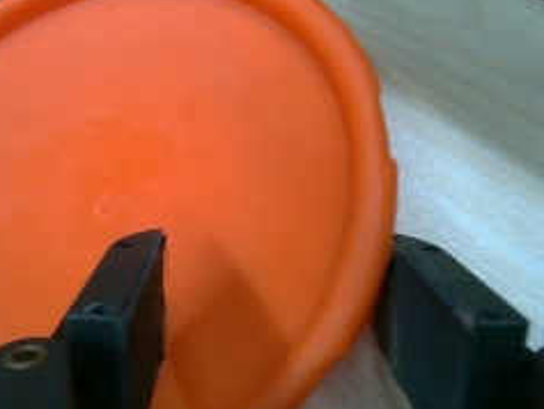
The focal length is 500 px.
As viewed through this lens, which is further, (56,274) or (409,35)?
(409,35)

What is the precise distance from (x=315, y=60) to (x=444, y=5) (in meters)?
0.060

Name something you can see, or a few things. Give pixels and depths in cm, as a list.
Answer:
- plate (115, 164): 12.2 cm

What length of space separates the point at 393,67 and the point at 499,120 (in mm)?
30

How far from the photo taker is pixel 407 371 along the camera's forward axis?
8.1 cm

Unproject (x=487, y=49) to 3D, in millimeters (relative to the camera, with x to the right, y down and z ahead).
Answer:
(55, -40, 137)

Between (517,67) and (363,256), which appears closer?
(363,256)

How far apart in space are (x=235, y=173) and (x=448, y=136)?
0.056 metres

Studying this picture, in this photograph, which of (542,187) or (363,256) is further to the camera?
(542,187)

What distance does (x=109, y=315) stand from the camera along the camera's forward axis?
6.4cm

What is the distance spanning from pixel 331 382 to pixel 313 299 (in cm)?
3.1

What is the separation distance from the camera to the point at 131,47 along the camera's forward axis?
129 millimetres

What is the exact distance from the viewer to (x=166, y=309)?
97mm

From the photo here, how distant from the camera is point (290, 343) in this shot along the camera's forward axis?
0.085m

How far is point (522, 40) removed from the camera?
136 mm

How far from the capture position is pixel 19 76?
0.450 ft

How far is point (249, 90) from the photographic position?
0.366ft

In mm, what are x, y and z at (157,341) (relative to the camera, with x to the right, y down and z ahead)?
(-19, 23, 81)
